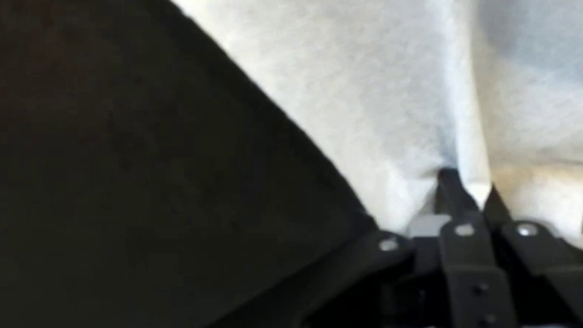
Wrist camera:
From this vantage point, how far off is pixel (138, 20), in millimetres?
146
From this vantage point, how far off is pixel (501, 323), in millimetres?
86
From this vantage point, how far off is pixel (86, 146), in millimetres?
154
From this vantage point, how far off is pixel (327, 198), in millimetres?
165
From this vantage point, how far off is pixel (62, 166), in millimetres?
156
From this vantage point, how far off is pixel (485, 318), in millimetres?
88
